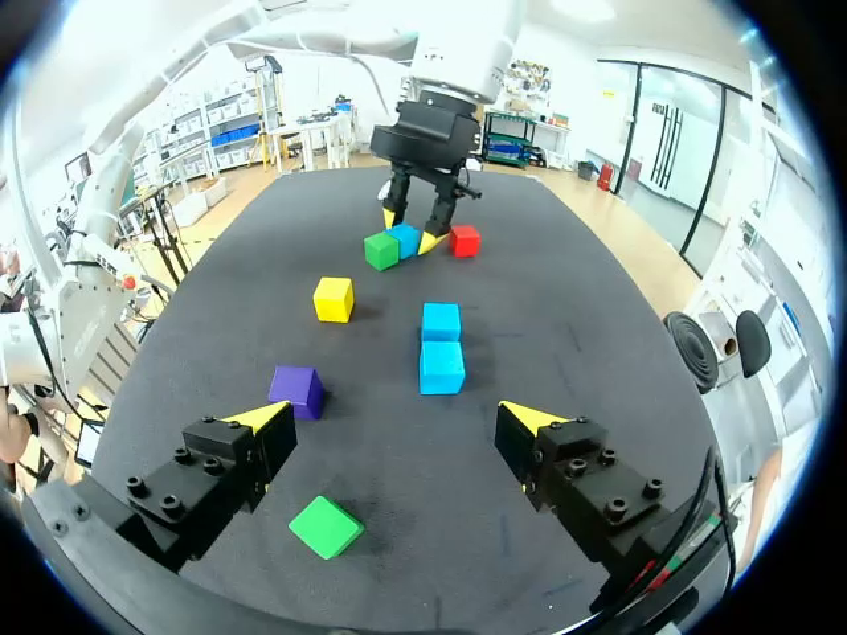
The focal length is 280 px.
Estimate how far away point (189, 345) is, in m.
0.232
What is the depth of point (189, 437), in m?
0.057
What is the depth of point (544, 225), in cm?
43.0
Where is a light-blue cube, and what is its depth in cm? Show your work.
Location: (442, 364)
Endpoints: (442, 341), (442, 393)
Size in the image = 393 - 341 = 52 px
Physical size ≈ 4.0 cm
Distance = focal length · physical size / size in the image = 280 · 4.0 / 52 = 21.5 cm
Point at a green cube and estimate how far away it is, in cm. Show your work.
Location: (380, 245)
Endpoints: (365, 251), (399, 251)
Size in the image = 399 - 365 = 34 px
Physical size ≈ 3.8 cm
Distance = focal length · physical size / size in the image = 280 · 3.8 / 34 = 31.3 cm
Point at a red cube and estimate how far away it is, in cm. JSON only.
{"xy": [466, 238], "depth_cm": 33.0}
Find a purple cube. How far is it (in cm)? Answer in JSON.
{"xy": [295, 384], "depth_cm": 18.0}
